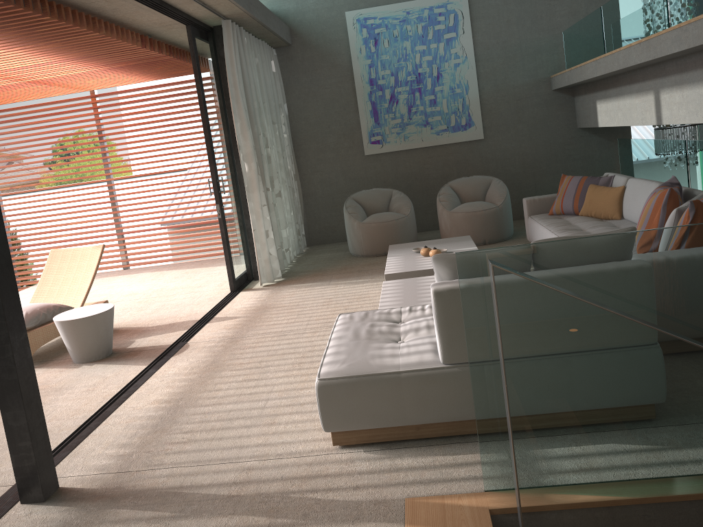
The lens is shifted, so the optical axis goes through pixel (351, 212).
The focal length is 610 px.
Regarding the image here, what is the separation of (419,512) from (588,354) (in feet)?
2.94

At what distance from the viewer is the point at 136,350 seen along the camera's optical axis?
510 cm

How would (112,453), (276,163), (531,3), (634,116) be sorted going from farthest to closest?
(531,3), (276,163), (634,116), (112,453)

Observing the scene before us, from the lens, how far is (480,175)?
8033 mm

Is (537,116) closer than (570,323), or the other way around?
(570,323)

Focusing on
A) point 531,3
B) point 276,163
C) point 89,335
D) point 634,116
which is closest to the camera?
point 89,335

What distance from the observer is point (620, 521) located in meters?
2.28

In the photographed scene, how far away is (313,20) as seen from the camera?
8.70 m

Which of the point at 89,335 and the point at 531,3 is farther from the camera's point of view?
the point at 531,3

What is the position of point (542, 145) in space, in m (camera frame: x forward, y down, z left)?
(8.63, -0.95, -2.72)

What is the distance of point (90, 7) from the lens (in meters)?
5.39

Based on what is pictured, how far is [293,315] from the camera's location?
5.40 metres

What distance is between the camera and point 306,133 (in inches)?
351

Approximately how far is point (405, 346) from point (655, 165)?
550 cm

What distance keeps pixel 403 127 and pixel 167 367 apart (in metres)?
5.31

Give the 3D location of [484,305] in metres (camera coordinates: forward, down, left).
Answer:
(2.33, 0.35, -0.51)

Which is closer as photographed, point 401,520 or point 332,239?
point 401,520

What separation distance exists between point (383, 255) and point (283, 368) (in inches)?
142

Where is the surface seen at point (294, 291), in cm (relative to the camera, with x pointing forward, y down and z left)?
(634, 82, 59)

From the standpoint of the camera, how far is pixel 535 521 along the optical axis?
7.57 ft

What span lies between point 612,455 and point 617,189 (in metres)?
3.82

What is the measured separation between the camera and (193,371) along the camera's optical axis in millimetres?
4319

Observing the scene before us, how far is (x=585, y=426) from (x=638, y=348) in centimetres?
37
